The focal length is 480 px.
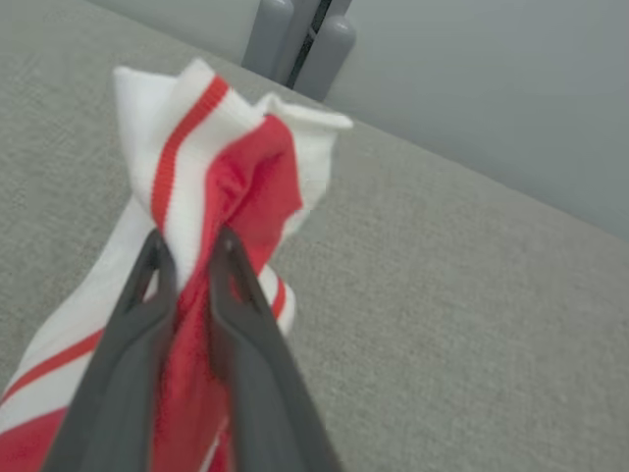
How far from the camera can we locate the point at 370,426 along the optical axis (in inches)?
7.51

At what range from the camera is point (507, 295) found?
9.84 inches

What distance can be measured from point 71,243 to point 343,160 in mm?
146

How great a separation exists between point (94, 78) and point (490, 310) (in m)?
0.222

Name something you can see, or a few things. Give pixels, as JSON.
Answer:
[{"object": "garment", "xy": [200, 149]}]

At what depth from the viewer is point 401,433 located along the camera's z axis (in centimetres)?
19.4

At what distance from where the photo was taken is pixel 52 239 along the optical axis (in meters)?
0.176

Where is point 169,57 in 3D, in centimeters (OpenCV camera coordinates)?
(-8.1, -10.3, 25.9)

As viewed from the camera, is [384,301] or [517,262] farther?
[517,262]

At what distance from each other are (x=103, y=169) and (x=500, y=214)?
0.209 m

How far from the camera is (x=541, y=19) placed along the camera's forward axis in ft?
1.493

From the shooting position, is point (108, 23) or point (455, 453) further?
point (108, 23)

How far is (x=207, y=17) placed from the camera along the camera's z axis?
1.728 feet

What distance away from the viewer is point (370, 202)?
0.819ft

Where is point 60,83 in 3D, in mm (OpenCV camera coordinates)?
(-127, -78, 218)

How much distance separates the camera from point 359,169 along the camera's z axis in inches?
10.32

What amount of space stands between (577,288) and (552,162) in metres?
0.342

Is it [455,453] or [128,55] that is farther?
[128,55]
